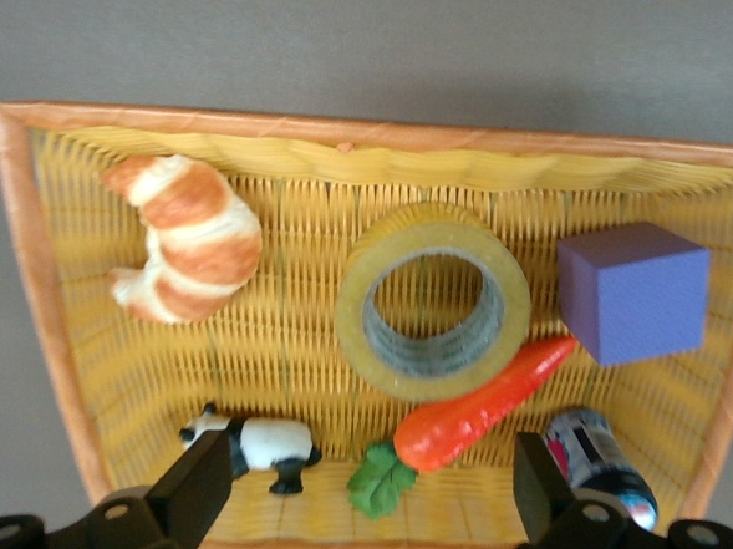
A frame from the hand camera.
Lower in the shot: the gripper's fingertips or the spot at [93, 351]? The gripper's fingertips
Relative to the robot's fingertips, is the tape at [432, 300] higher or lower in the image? Higher
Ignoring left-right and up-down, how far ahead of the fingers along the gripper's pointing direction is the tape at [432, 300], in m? 0.167 m
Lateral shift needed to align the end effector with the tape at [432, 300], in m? Right: 0.031 m
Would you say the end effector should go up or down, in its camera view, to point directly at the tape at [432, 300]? Up
